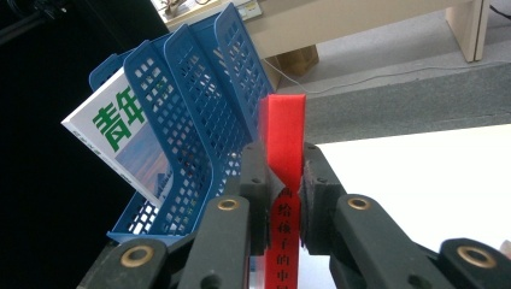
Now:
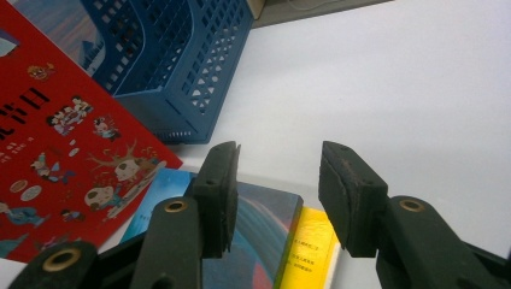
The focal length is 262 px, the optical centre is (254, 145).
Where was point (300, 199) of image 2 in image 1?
out of view
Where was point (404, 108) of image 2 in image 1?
hidden
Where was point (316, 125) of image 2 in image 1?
hidden
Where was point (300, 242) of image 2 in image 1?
out of view
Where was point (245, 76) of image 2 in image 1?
hidden
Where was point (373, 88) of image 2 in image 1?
[424, 230]
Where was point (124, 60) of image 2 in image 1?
[186, 182]
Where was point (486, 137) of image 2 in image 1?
out of view
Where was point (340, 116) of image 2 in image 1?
hidden
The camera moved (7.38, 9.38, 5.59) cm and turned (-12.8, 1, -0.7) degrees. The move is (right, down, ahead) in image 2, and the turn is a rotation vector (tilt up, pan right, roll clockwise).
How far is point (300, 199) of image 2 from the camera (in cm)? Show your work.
In image 1: out of view, so can't triangulate
Depth by eye ~ 21.3 cm
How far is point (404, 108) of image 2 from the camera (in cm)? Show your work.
In image 1: hidden, so can't triangulate
Depth by eye ~ 25.2 cm
